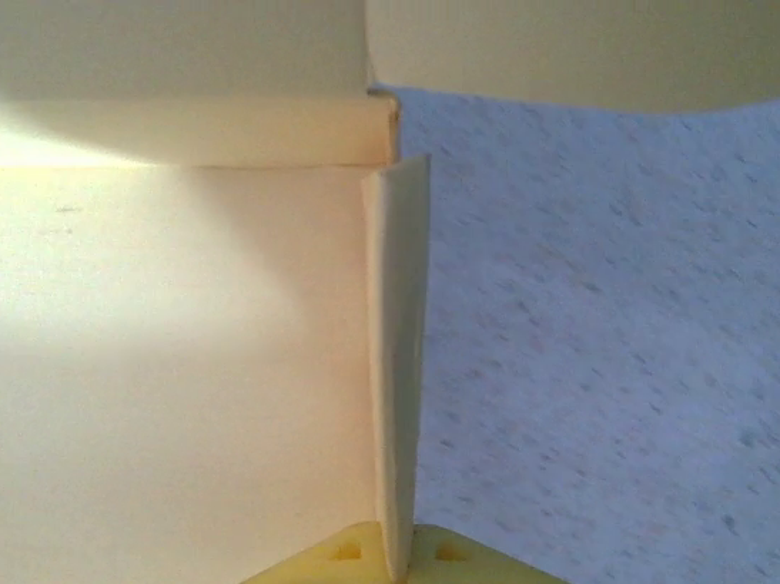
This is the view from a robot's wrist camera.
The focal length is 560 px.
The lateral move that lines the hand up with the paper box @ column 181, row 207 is 3.4 cm to the left.
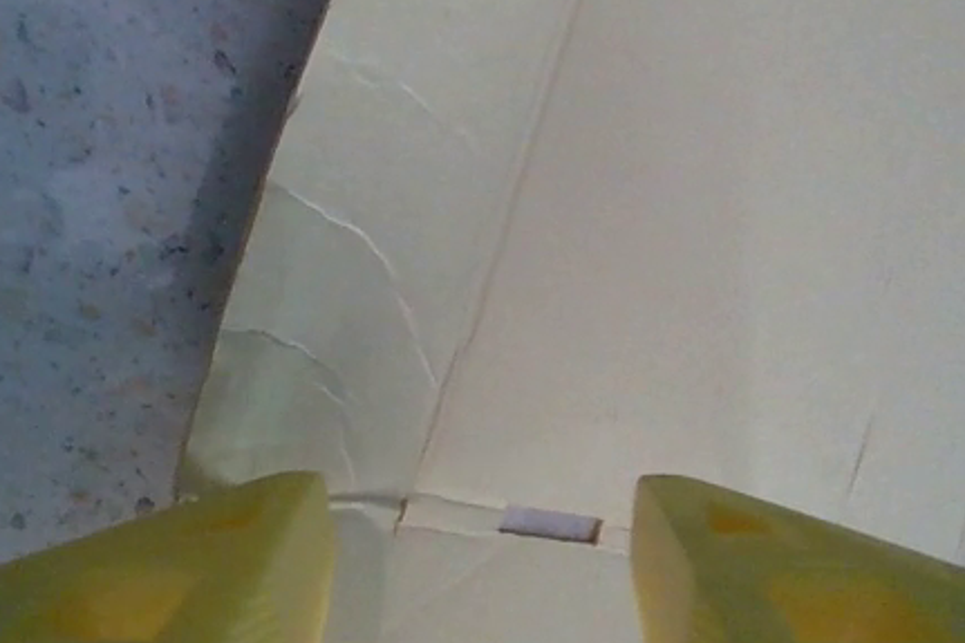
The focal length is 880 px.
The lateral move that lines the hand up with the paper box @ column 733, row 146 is 4.3 cm to the right.
